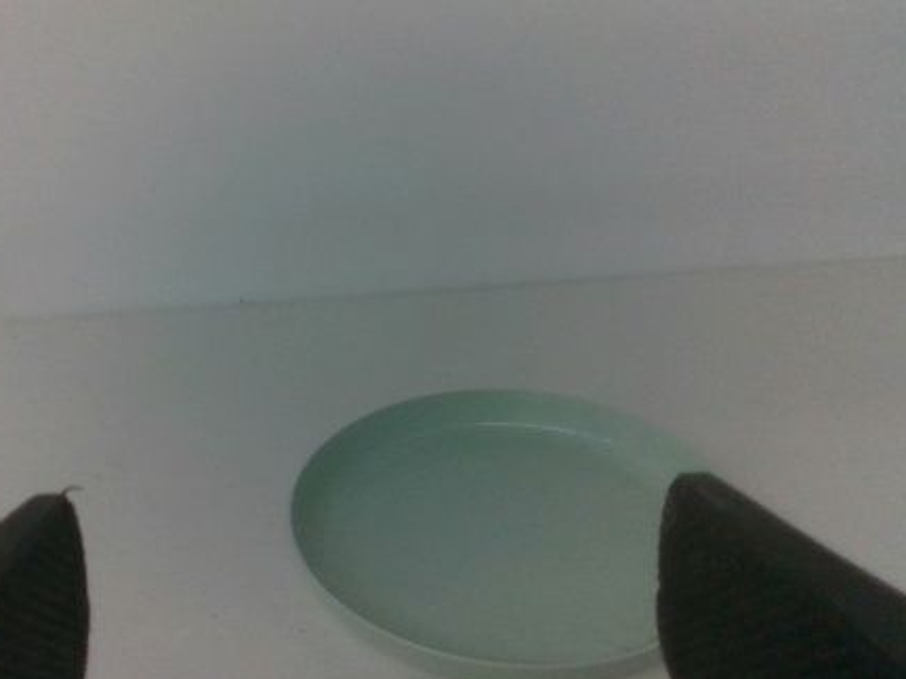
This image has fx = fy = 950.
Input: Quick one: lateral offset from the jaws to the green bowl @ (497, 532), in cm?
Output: right 6.4
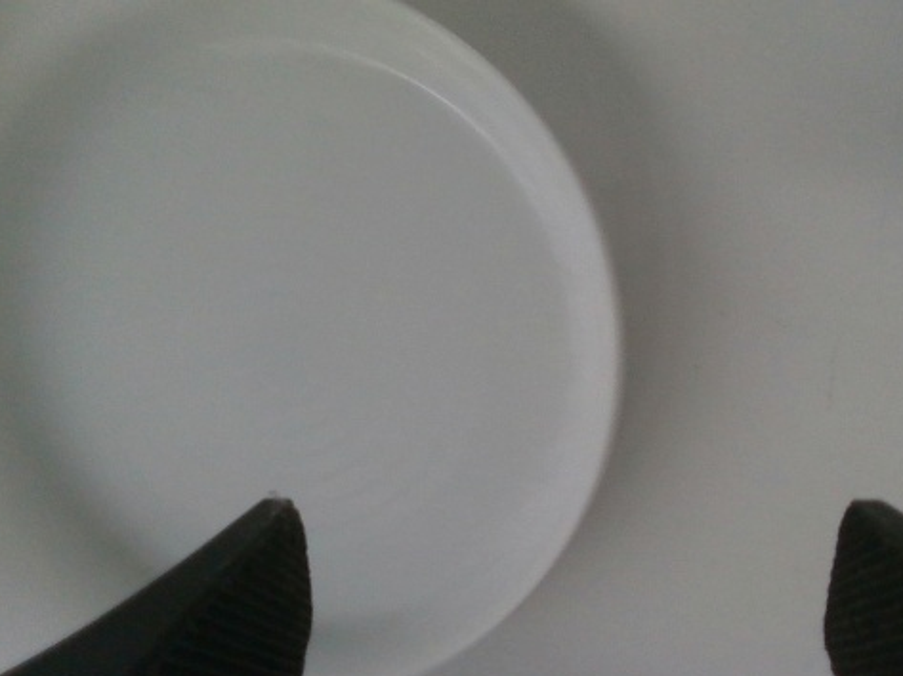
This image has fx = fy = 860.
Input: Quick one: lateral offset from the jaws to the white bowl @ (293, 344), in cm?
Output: left 6.9
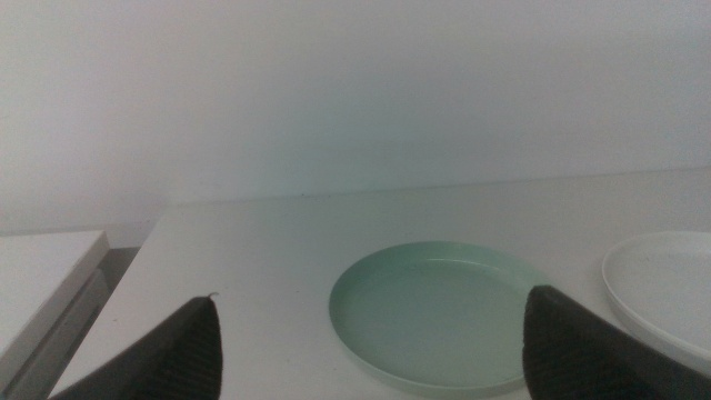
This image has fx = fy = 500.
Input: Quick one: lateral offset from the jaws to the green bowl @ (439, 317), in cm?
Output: right 6.5
